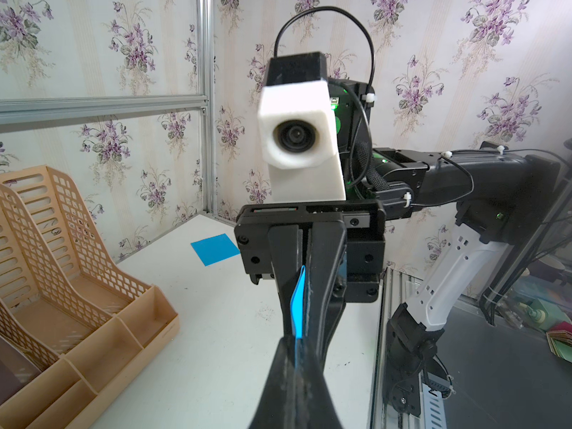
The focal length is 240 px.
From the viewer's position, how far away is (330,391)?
47.7cm

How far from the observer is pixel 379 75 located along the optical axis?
63.8cm

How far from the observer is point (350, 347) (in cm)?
56.0

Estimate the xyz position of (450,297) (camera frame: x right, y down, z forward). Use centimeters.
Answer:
(29.7, 14.1, 42.1)

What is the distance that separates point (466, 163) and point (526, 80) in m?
0.473

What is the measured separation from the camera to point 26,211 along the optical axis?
432 millimetres

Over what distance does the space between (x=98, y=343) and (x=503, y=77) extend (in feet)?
3.213

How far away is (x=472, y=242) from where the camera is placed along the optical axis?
371 mm

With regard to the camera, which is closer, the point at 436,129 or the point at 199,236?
the point at 436,129

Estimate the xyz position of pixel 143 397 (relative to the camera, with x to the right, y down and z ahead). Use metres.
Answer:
(-0.248, 0.299, 0.438)

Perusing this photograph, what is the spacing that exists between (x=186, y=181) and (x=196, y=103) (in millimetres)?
254

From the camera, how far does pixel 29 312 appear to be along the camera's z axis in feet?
1.760

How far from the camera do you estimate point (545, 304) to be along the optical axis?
2.248ft

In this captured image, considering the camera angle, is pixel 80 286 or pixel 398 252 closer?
pixel 80 286

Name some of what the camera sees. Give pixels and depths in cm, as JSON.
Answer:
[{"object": "tan file rack", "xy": [52, 260], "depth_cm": 46.8}, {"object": "paper", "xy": [298, 297], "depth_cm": 11.7}]

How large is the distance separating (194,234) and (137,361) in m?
0.436

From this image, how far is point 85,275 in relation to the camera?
2.063 feet

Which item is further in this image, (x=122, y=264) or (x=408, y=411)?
(x=122, y=264)
